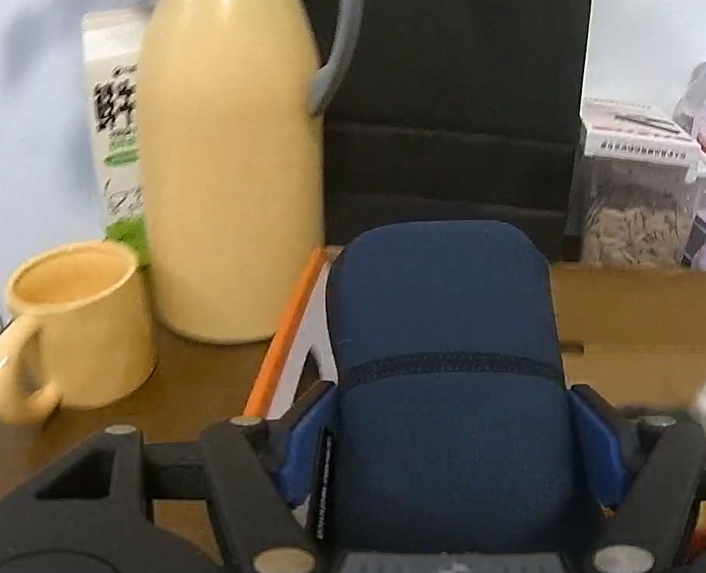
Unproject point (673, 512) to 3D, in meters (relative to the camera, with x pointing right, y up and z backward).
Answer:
(0.042, -0.032, -0.065)

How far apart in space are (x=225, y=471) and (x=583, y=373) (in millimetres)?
340

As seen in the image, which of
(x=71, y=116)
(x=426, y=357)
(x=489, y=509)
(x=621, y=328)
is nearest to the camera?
(x=489, y=509)

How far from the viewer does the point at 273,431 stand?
109 mm

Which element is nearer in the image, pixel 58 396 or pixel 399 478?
pixel 399 478

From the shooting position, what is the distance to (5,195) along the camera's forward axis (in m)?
0.723

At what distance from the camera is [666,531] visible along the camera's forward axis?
6.2cm

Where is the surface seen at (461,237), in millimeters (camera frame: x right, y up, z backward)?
(31, 14, -163)

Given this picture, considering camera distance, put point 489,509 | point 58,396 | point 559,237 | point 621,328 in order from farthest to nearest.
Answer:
point 559,237, point 621,328, point 58,396, point 489,509

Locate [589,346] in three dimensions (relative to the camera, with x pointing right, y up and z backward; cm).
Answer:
(17.0, -4.6, -39.5)

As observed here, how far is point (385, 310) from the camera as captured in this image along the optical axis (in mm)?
151

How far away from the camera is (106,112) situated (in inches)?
17.51

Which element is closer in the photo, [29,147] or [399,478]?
[399,478]

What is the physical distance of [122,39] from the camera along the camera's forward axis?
1.433ft

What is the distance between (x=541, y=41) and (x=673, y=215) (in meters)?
0.191

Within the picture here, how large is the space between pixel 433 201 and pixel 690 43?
32.2 cm

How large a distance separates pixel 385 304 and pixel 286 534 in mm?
88

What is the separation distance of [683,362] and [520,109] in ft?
0.795

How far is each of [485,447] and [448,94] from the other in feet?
1.289

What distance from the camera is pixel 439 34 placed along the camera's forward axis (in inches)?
17.33

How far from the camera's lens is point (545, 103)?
439 mm

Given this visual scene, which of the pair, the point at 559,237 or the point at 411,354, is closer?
the point at 411,354

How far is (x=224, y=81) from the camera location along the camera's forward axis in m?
0.336
